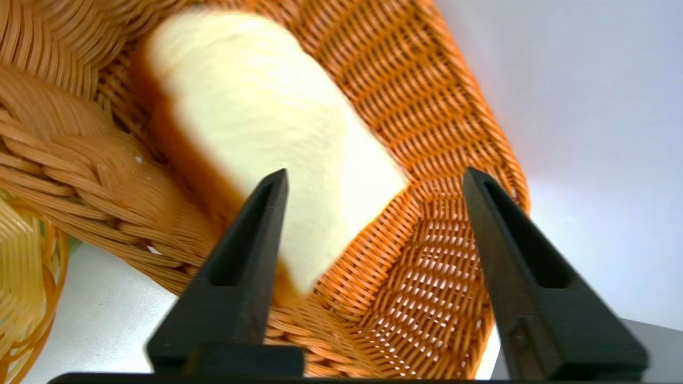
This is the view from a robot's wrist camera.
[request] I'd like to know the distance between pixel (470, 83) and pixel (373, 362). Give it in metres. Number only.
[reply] 0.183
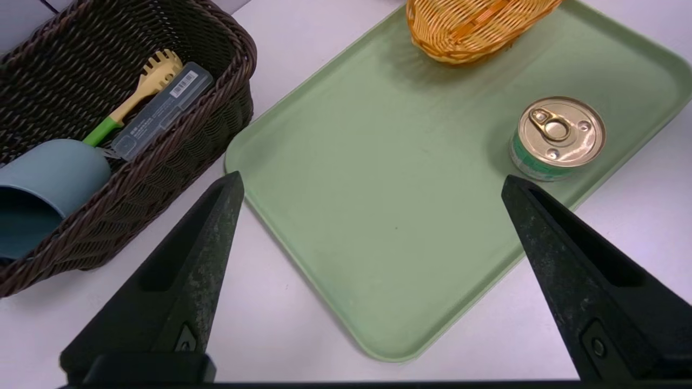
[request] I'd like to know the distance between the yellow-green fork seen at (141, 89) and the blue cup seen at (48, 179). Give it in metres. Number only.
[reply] 0.153
